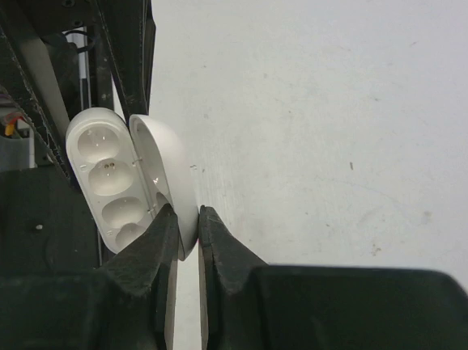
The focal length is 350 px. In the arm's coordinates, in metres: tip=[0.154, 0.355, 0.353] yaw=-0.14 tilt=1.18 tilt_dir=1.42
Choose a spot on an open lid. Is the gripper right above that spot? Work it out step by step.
Open lid: at (168, 167)
Going straight down, the gripper lands at: (187, 213)
Error right in the picture ≈ -0.008 m
Error up in the picture ≈ 0.011 m
Picture right, in the arm's axes = (cos(yaw), sin(yaw)) = (cos(-0.14), sin(-0.14)) = (0.990, -0.140)
Picture up, in the arm's axes = (-sin(yaw), cos(yaw)) = (0.140, 0.990)
Move = error right × picture right + error up × picture up = -0.008 × (0.990, -0.140) + 0.011 × (0.140, 0.990) = (-0.006, 0.012) m
New position = tip + move = (0.154, 0.355) + (-0.006, 0.012) = (0.148, 0.367) m
Distance to move = √((-0.006)² + 0.012²) = 0.013 m
Lined up (within 0.02 m)? 0.013 < 0.02, so yes
